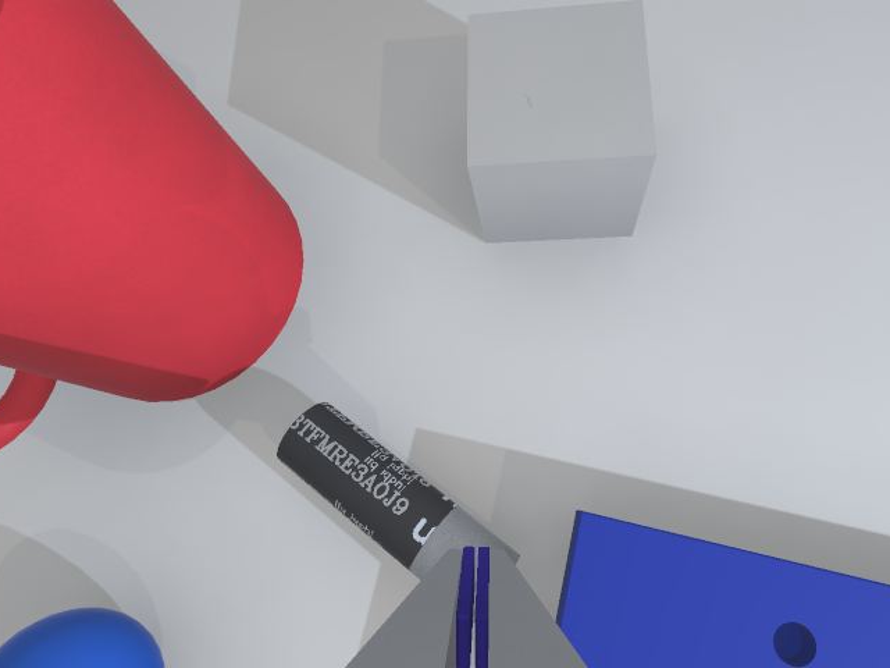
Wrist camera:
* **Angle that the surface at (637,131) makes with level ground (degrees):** 0 degrees
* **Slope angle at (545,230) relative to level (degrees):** 90 degrees
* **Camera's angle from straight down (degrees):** 19 degrees
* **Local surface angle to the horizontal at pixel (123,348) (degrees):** 90 degrees
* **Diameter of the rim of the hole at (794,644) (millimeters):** 9 millimeters
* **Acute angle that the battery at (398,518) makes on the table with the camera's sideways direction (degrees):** 38 degrees
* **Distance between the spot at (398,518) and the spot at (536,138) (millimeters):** 103 millimeters
